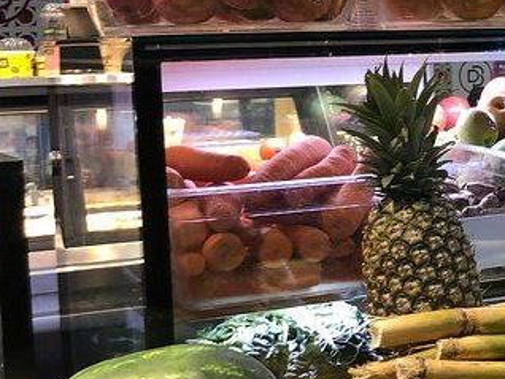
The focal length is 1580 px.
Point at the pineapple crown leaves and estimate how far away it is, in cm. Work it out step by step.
Position in the image: (399, 132)
Endpoints: (386, 61), (412, 199)
Size in the image = sqrt((412 - 386)^2 + (199 - 61)^2) = 140 px
Actual size ≈ 17.0 cm
Depth = focal length * actual size / size in the image = 1580 * 17.0 / 140 = 191.9 cm
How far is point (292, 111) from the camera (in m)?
2.16
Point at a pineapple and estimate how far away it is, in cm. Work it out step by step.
Position in the image: (408, 200)
Endpoints: (386, 64), (427, 308)
Size in the image = sqrt((427 - 386)^2 + (308 - 64)^2) = 247 px
Actual size ≈ 29.1 cm
Depth = focal length * actual size / size in the image = 1580 * 29.1 / 247 = 186.1 cm
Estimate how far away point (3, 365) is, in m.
1.65
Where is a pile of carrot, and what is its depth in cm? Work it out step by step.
Position in the image: (264, 219)
Endpoints: (170, 232), (370, 203)
Size in the image = sqrt((370 - 170)^2 + (232 - 203)^2) = 202 px
Actual size ≈ 24.6 cm
Depth = focal length * actual size / size in the image = 1580 * 24.6 / 202 = 192.4 cm
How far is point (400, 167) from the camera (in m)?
1.90
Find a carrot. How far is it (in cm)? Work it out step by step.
Position in the image: (288, 165)
Endpoints: (250, 199), (324, 138)
Size in the image = sqrt((324 - 250)^2 + (199 - 138)^2) = 96 px
Actual size ≈ 12.2 cm
Depth = focal length * actual size / size in the image = 1580 * 12.2 / 96 = 200.8 cm
